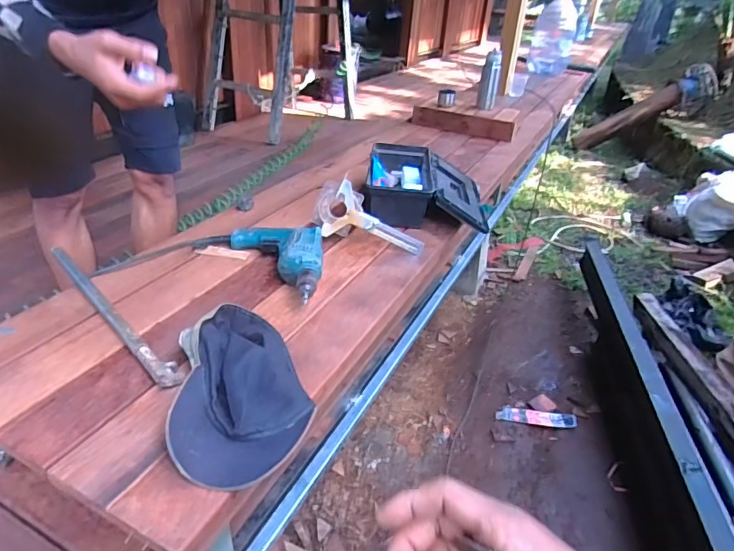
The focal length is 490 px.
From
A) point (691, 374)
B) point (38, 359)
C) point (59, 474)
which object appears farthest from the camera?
point (691, 374)

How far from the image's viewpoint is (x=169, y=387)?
0.604m

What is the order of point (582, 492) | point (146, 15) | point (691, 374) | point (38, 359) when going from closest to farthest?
point (38, 359) < point (146, 15) < point (582, 492) < point (691, 374)

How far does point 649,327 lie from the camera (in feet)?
6.914

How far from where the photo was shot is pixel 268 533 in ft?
2.998

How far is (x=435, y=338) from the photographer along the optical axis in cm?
231.0

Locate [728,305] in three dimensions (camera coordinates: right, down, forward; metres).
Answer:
(1.763, 0.144, 2.408)

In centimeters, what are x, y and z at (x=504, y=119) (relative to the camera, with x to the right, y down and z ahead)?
(44.5, -50.6, 159.9)

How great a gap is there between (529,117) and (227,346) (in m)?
1.541

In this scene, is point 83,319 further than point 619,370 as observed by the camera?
No

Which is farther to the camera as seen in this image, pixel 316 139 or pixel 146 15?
pixel 316 139

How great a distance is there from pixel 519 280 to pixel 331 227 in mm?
1988

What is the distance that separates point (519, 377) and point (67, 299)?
1864 mm

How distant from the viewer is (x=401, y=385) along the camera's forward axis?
6.738 ft

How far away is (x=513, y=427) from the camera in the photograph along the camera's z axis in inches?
75.49

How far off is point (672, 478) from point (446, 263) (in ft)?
2.903

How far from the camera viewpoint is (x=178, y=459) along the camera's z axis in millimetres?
510

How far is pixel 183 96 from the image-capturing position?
2.290 metres

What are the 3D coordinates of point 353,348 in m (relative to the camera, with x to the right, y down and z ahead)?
(-0.020, 0.106, 0.717)

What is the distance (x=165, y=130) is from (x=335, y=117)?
1856 mm

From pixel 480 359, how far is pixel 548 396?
0.312m

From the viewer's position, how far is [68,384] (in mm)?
605
